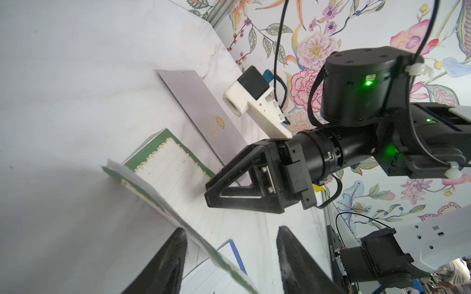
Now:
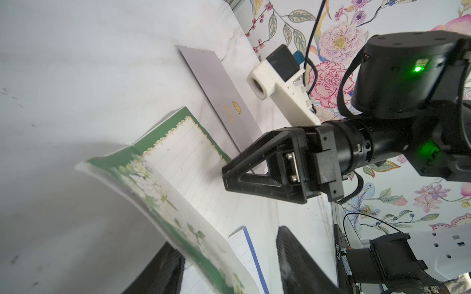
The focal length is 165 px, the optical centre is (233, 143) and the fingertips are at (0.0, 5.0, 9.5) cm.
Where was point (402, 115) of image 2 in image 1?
[363, 123]
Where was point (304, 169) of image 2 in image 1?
[279, 180]
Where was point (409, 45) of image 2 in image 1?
[358, 63]
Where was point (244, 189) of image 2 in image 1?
[225, 204]
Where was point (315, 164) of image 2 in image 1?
[287, 175]
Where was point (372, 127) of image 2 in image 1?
[340, 134]
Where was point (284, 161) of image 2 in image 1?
[261, 174]
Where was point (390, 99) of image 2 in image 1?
[351, 110]
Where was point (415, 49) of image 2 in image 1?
[363, 67]
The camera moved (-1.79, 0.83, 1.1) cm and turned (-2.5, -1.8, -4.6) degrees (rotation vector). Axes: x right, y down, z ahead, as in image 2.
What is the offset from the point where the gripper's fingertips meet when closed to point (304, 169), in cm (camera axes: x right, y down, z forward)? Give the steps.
In image 1: (279, 180)
Lens distortion: small
Without the rotation = (279, 180) rotated by (2.5, 1.8, 4.6) degrees = (281, 177)
Parallax in x = 281 - 304 = -23 px
Pixels from centre = 281 - 233 = 48 px
Depth = (focal length * move right - pixels from centre * move ahead) / parallax = (165 * (-1.79) - 48 * 1.1) / (-23) = (-295.35 - 52.8) / (-23) = -348.15 / (-23) = 15.1 cm
Right of the camera ~ 6.5 cm
Down from the camera ~ 2.2 cm
From the fingertips = (right, down, depth) - fingertips = (6.5, 2.2, 15.1) - (0.0, 5.0, 9.5) = (6.5, -2.8, 5.6) cm
Between the fingers? no
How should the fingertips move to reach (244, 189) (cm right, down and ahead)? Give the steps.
In image 1: (225, 204)
Lens distortion: small
Without the rotation = (225, 204) rotated by (2.5, 1.8, 4.6) degrees = (226, 195)
Parallax in x = 226 - 244 = -18 px
Pixels from centre = 226 - 233 = -7 px
Depth = (focal length * move right - pixels from centre * move ahead) / parallax = (165 * (-1.79) - (-7) * 1.1) / (-18) = (-295.35 - (-7.7)) / (-18) = -287.65 / (-18) = 16.0 cm
Right of the camera ~ 1.0 cm
Down from the camera ~ 4.1 cm
From the fingertips = (right, down, depth) - fingertips = (1.0, 4.1, 16.0) - (0.0, 5.0, 9.5) = (1.0, -0.9, 6.5) cm
Between the fingers? no
